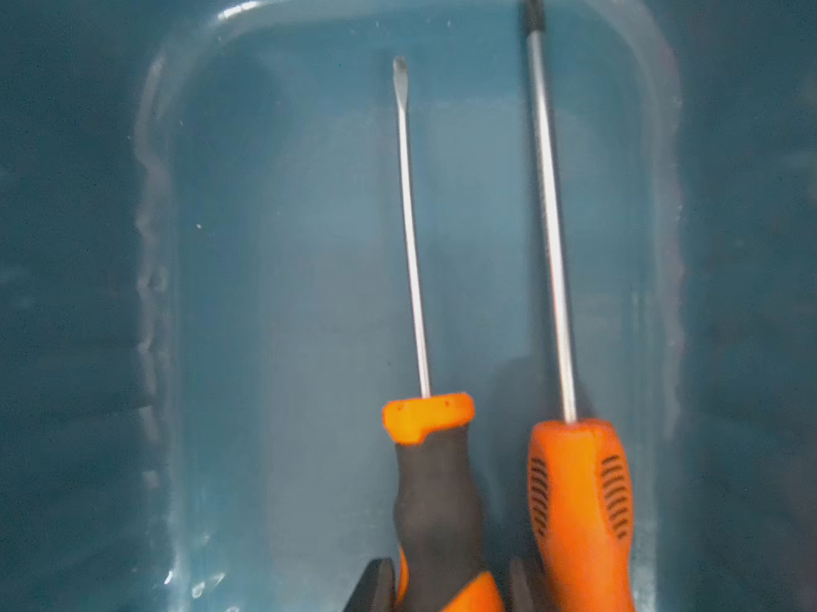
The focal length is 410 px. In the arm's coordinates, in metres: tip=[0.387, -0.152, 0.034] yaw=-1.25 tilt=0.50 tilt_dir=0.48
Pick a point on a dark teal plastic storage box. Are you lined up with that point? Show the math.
Dark teal plastic storage box: at (291, 272)
Going straight down, the gripper lands at: (427, 565)
Offset right in the picture ≈ -0.037 m
Offset up in the picture ≈ 0.066 m
Picture right, in the arm's axes = (cos(yaw), sin(yaw)) = (cos(-1.25), sin(-1.25)) = (0.315, -0.949)
Picture up, in the arm's axes = (-sin(yaw), cos(yaw)) = (0.949, 0.315)
Move = offset right · picture right + offset up · picture up = -0.037 · (0.315, -0.949) + 0.066 · (0.949, 0.315) = (0.051, 0.056) m
Target = tip + move = (0.387, -0.152) + (0.051, 0.056) = (0.438, -0.096) m
Distance to move = √(0.051² + 0.056²) = 0.076 m
Lined up (within 0.02 m)? 0.076 ≥ 0.02, so no
